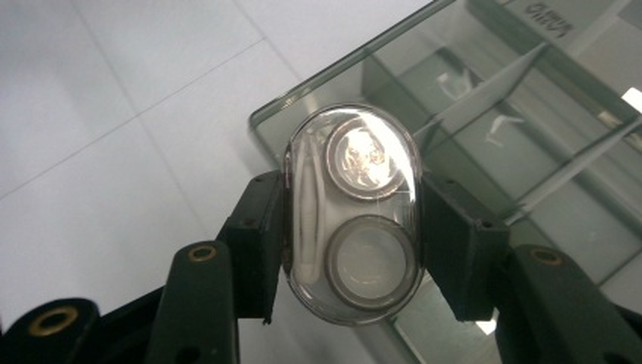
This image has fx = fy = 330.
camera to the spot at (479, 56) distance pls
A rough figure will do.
Roughly 19 cm
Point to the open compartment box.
(530, 129)
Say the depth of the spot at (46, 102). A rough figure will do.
Roughly 21 cm
